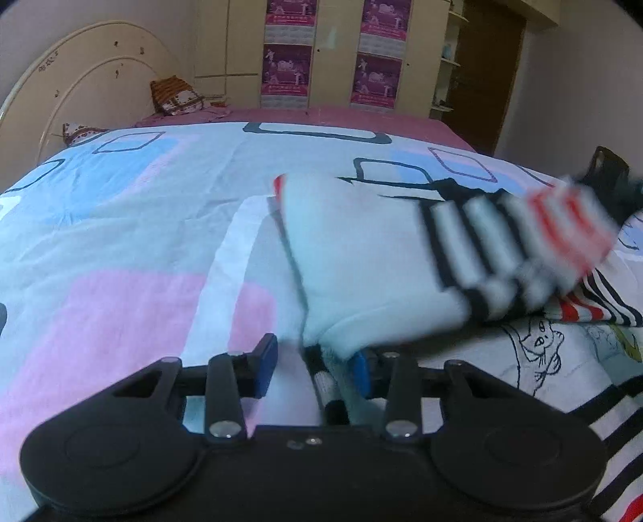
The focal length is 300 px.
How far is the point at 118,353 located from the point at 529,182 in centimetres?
67.5

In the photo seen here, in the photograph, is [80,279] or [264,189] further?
[264,189]

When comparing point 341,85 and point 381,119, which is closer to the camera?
point 381,119

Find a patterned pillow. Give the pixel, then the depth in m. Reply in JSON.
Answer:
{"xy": [177, 96], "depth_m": 1.419}

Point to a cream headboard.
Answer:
(80,92)

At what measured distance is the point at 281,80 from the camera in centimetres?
205.8

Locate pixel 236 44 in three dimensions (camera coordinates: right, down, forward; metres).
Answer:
(-0.657, -1.856, 1.791)

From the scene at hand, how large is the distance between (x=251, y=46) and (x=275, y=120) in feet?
3.431

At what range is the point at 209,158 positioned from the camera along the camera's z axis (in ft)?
1.120

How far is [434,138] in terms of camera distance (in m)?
1.463

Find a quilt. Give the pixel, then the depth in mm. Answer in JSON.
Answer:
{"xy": [121, 225], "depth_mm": 213}

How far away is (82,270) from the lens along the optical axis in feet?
0.551

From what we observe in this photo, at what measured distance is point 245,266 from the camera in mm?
199

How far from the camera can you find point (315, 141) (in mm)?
431

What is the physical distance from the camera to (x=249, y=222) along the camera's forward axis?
238mm

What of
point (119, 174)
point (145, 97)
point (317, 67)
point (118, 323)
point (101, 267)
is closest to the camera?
point (118, 323)

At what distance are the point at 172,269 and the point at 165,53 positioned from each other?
2001 mm

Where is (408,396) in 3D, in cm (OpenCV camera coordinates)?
(2.5, 3.3, 7.5)

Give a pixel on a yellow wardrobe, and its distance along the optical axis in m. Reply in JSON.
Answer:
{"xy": [241, 48], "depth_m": 1.824}

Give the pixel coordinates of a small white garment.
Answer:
(362, 249)

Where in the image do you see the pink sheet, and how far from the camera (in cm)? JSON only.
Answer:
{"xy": [322, 117], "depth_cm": 153.7}

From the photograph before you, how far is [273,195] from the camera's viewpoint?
28.3 cm

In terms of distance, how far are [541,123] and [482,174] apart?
9.770ft
